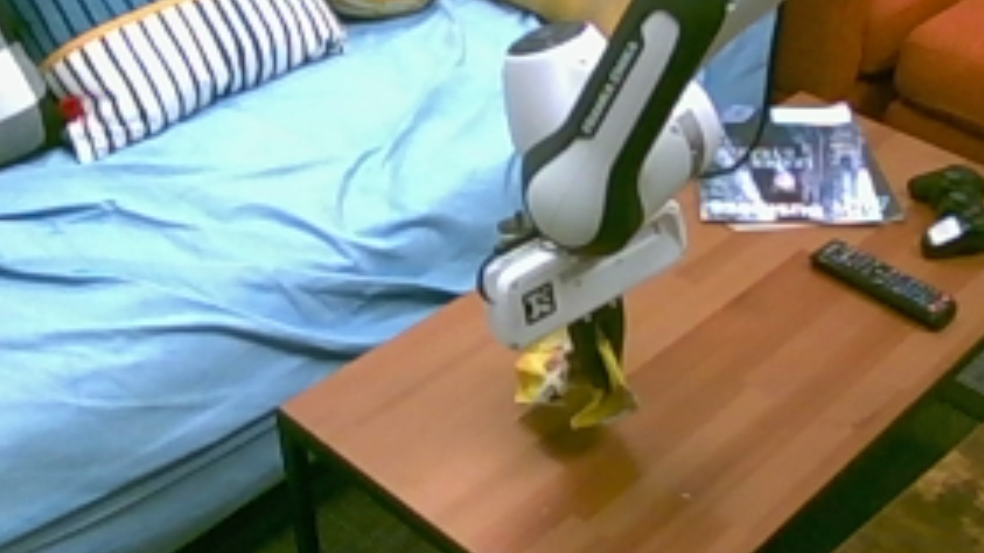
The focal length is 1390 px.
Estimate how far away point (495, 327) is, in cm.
117.3
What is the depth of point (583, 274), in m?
1.188
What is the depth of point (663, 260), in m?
1.237
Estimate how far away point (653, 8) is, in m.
0.911
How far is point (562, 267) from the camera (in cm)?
117.1
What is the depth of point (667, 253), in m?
1.237
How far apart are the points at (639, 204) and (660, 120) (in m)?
0.075
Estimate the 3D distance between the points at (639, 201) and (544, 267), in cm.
18.7
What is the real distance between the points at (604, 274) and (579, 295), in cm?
2.9
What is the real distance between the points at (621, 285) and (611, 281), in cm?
1.3
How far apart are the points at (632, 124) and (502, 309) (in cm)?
25.9
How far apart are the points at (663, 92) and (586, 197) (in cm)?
10.3
